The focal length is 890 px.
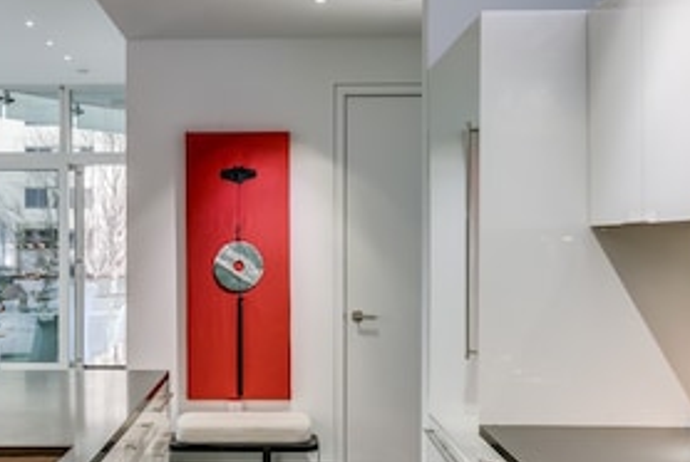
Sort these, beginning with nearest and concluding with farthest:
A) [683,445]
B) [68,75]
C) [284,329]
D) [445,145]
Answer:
[683,445] → [445,145] → [284,329] → [68,75]

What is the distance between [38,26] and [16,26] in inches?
6.5

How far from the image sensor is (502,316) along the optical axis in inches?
109

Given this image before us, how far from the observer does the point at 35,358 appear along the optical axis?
8690 millimetres

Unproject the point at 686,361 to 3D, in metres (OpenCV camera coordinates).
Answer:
(1.01, 0.39, 2.81)

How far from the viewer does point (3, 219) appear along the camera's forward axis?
873 centimetres

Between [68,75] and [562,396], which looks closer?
[562,396]

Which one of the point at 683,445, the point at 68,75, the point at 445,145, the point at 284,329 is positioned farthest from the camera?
the point at 68,75

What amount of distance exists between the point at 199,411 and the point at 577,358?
316 cm

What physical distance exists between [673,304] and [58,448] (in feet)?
6.02

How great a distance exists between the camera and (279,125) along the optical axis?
5.55 m

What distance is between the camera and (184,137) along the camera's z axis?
17.9 feet

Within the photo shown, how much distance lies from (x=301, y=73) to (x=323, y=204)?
2.72 feet

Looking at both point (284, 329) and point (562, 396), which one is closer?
point (562, 396)

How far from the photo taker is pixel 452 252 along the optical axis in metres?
3.25

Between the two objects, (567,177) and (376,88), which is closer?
(567,177)

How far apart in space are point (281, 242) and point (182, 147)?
2.79 ft

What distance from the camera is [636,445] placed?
8.30 feet

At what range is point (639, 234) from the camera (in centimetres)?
281

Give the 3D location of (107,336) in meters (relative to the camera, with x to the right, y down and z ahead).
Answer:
(-2.33, 1.03, 8.53)

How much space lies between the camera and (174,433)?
17.0 ft

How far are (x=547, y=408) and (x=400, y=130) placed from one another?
3091 mm

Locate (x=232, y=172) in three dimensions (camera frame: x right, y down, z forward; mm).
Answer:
(-700, -357, 5425)
